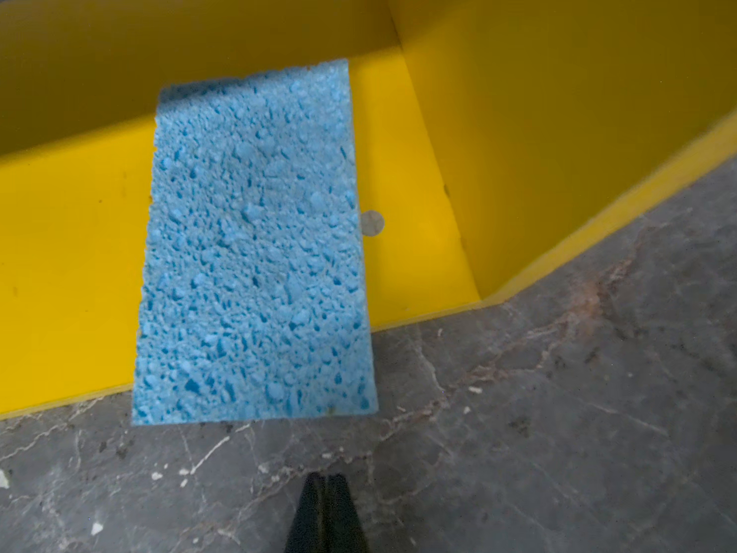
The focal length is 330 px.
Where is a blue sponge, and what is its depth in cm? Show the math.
Location: (255, 346)
Edge pixels: (226, 80), (255, 418)
Span in pixels = sqrt((255 - 226)**2 + (418 - 80)**2) = 339 px
Actual span ~ 11.5 cm
Distance = focal length * actual span / span in pixels = 330 * 11.5 / 339 = 11.2 cm
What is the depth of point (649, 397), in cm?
11.2
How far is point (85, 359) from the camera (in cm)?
12.3
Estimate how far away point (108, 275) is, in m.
0.13
